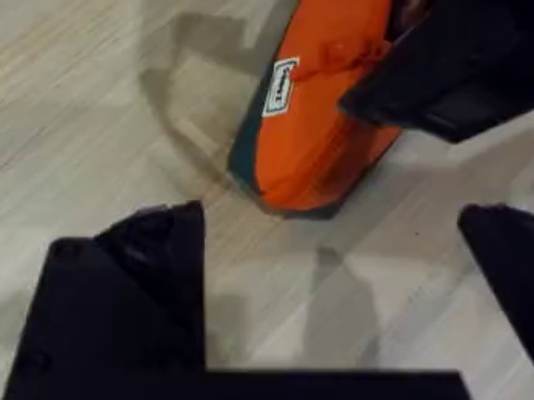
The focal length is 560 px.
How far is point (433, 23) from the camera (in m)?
0.22
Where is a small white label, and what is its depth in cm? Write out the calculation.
Location: (280, 86)
Opposite edges: (274, 114), (288, 58)
Apparent size = √((288 − 274)² + (114 − 58)²) = 58 px
Real size ≈ 3.6 cm
Depth = focal length × real size / apparent size = 560 × 3.6 / 58 = 34.8 cm
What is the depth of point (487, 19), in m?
0.21
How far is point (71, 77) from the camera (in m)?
0.36
